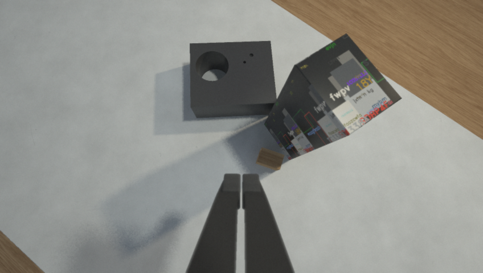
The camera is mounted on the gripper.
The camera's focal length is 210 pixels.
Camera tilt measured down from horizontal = 77 degrees
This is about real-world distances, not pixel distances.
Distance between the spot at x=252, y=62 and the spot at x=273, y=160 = 14.2 centimetres
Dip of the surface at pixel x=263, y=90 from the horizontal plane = 0 degrees
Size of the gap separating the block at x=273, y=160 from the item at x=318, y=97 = 0.8 centimetres
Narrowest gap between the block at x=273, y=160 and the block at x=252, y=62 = 5.6 centimetres
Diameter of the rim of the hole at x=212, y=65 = 4.7 centimetres
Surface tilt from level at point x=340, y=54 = 0 degrees
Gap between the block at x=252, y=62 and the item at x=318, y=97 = 0.7 centimetres
